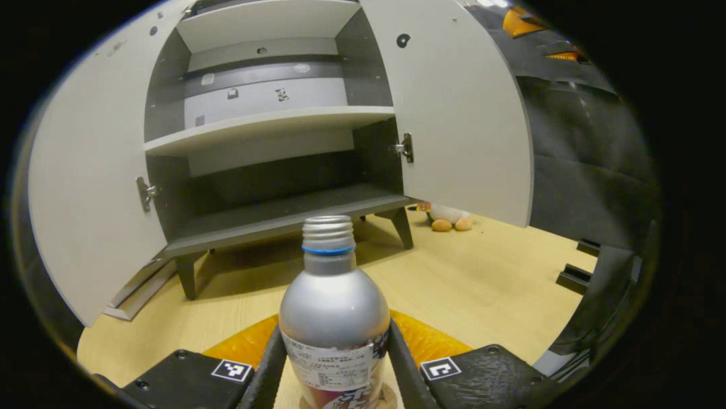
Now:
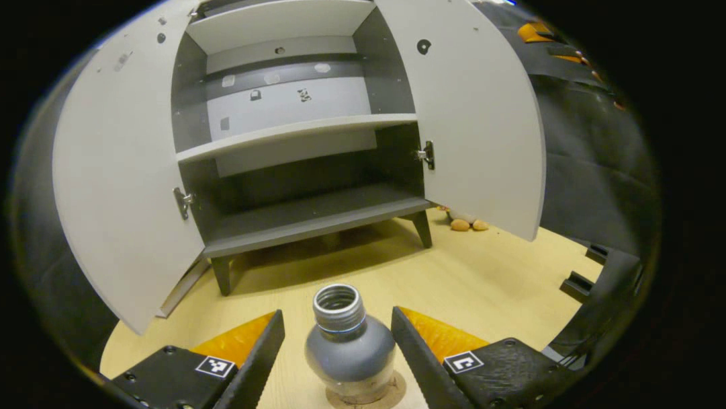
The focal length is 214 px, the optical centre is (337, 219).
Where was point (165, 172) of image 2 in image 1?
[131, 161]
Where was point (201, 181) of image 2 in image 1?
[169, 178]
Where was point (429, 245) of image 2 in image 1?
[410, 246]
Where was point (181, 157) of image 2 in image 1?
[149, 147]
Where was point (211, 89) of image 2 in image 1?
[190, 86]
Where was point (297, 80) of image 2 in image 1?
[276, 79]
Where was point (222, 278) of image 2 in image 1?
[187, 280]
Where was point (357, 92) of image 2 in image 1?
[335, 92]
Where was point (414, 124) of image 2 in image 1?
[392, 118]
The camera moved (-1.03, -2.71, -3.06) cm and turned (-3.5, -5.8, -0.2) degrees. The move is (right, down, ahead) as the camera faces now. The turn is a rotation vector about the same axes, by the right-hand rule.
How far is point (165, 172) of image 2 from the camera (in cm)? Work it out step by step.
Match in image 1: (131, 161)
Lens distortion: too large to triangulate
Depth by eye ≈ 23.4 cm
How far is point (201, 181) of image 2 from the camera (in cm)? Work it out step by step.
Match in image 1: (169, 178)
Lens distortion: too large to triangulate
Depth by eye ≈ 37.5 cm
